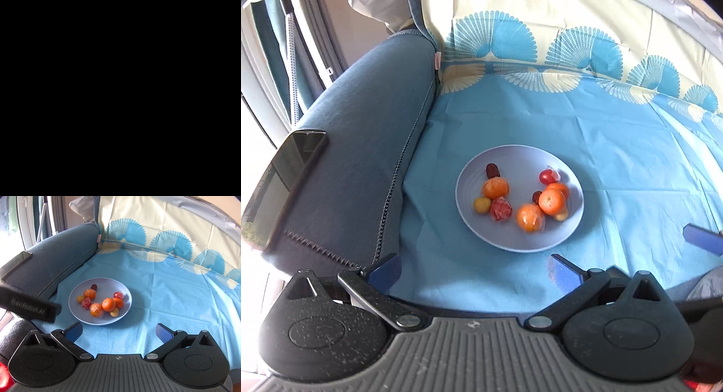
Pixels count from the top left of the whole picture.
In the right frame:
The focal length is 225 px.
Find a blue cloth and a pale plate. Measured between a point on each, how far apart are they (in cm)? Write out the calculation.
Blue cloth: at (617, 157), depth ≈ 39.8 cm
Pale plate: at (469, 217), depth ≈ 31.4 cm
Difference across the image ≈ 32.6 cm
Depth difference = 39.8 - 31.4 = 8.4 cm
Straight-line distance = √(difference across the image² + depth difference²) = √(32.6² + 8.4²) = 33.7 cm
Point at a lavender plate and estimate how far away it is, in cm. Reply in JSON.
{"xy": [521, 241], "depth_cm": 29.9}
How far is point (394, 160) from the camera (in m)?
0.339
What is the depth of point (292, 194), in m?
0.176
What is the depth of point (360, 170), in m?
0.260
